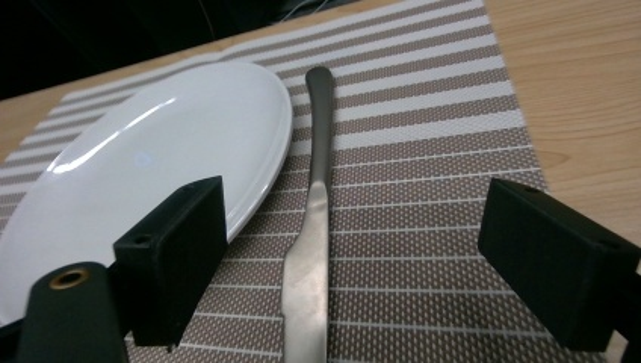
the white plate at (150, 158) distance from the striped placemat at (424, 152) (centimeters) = 18.3
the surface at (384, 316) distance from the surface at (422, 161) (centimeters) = 7.4
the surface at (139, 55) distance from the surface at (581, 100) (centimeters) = 143.7
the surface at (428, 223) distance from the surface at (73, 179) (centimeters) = 24.4
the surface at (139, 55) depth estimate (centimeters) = 124.9
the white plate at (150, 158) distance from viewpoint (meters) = 0.229
